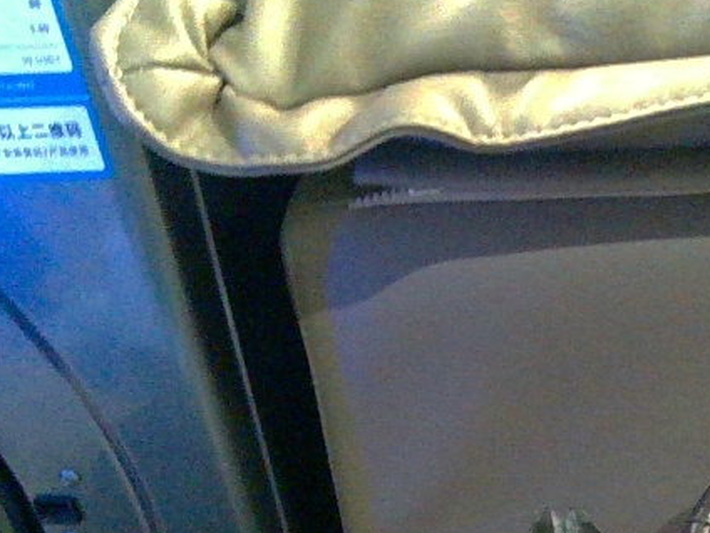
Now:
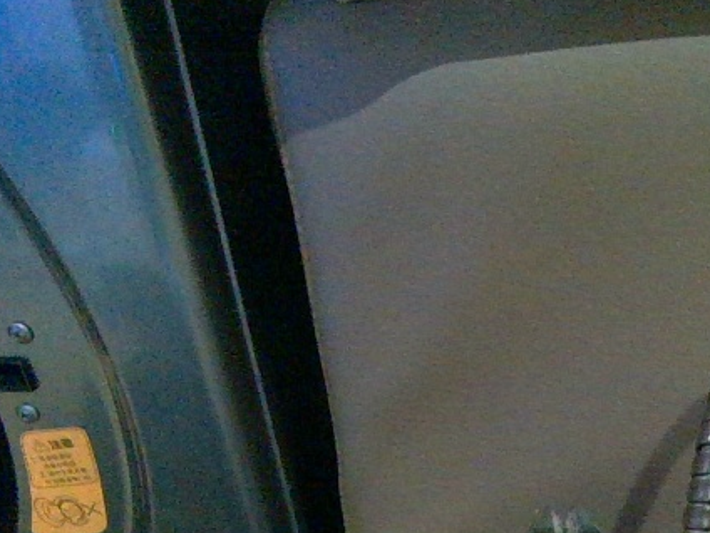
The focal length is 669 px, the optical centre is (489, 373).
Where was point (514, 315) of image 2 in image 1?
[508, 454]
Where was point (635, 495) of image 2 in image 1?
out of view
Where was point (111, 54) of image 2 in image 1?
[158, 264]
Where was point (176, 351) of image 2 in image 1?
[209, 489]
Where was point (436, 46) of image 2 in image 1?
[438, 244]
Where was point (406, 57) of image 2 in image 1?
[412, 253]
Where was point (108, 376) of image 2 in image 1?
[146, 508]
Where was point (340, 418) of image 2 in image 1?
out of view
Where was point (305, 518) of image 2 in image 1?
out of view
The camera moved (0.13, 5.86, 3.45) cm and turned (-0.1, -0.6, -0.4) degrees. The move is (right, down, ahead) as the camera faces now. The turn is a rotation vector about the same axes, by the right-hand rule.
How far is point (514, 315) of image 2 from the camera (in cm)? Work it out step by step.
In image 1: (508, 454)
Lens distortion: small
With the camera's turn undone = (508, 454) rotated by (0.1, 0.6, 0.4) degrees = (514, 453)
Shift in y = 453 - 315 = 138 px
Pixels from centre = 453 - 373 = 80 px
Depth = (focal length × move down - pixels from centre × move ahead) / shift = (669 × 5.86 - 80 × 3.45) / 138 = (3920.34 - 276) / 138 = 3644.34 / 138 = 26.4 cm
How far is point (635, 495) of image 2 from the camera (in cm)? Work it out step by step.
In image 1: out of view, so can't triangulate
Depth by eye ≈ 30.5 cm
